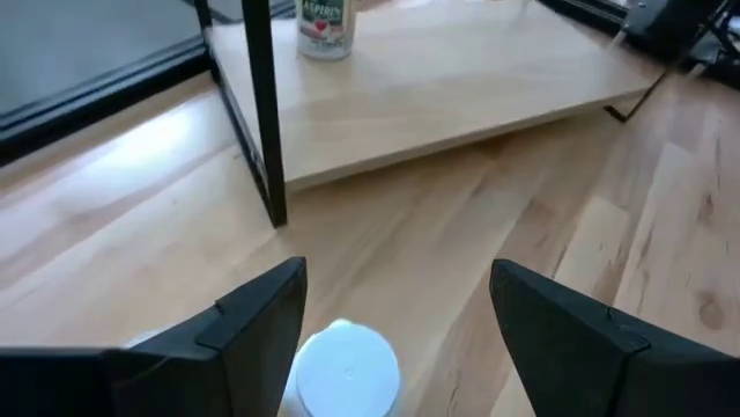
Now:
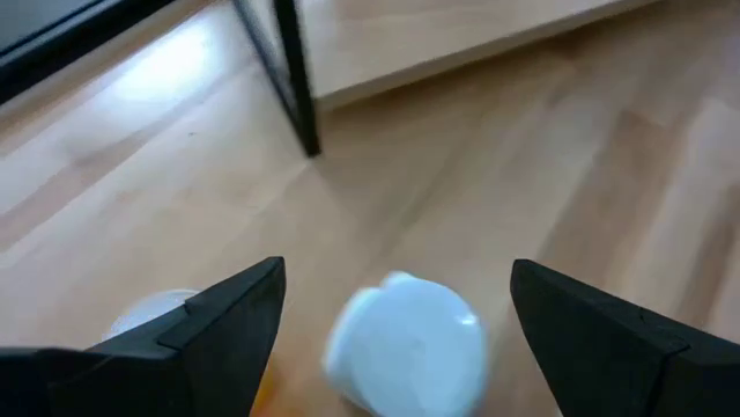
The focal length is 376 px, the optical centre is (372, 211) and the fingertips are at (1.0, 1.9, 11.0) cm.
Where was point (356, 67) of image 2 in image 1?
[321, 158]
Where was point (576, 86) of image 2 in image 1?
[496, 179]
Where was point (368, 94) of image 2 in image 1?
[328, 179]
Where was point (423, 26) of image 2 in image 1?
[376, 128]
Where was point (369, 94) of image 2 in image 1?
[329, 179]
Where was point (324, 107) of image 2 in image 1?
[292, 188]
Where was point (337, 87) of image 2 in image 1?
[304, 173]
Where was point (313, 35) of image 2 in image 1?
[285, 132]
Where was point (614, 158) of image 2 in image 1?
[522, 237]
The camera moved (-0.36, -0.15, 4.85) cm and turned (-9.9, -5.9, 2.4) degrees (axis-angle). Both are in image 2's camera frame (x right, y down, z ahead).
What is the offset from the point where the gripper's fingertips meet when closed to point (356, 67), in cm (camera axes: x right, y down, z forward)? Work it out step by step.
Match in image 1: (321, 158)
Lens distortion: small
Without the rotation = (321, 158) rotated by (9.9, 5.9, -2.4) degrees = (355, 92)
Parallax in y = 92 - 67 = 25 px
Pixels from centre = 92 - 211 = -119 px
Depth = (focal length · move down - pixels from centre · move ahead) / parallax = (376 · (-0.15) - (-119) · 4.85) / 25 = (-56.4 - (-577.15)) / 25 = 520.75 / 25 = 20.8 cm
Right of the camera = (x - centre x) · depth / focal length = (356 - 372) · 20.8 / 376 = -0.9 cm
Down from the camera = (y - centre y) · depth / focal length = (67 - 211) · 20.8 / 376 = -8.0 cm
From the fingertips = (right, down, depth) - fingertips = (-0.9, -8.0, 20.8) - (1.0, 1.9, 11.0) = (-1.9, -9.9, 9.8) cm
Between the fingers? no
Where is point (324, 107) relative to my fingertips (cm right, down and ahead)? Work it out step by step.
Match in image 1: (292, 188)
Lens distortion: small
Without the rotation = (292, 188) rotated by (9.9, 5.9, -2.4) degrees = (328, 125)
Parallax in y = 125 - 107 = 18 px
Pixels from centre = 125 - 211 = -86 px
Depth = (focal length · move down - pixels from centre · move ahead) / parallax = (376 · (-0.15) - (-86) · 4.85) / 18 = (-56.4 - (-417.1)) / 18 = 360.7 / 18 = 20.0 cm
Right of the camera = (x - centre x) · depth / focal length = (324 - 372) · 20.0 / 376 = -2.6 cm
Down from the camera = (y - centre y) · depth / focal length = (107 - 211) · 20.0 / 376 = -5.5 cm
From the fingertips = (right, down, depth) - fingertips = (-2.6, -5.5, 20.0) - (1.0, 1.9, 11.0) = (-3.6, -7.4, 9.0) cm
Between the fingers? no
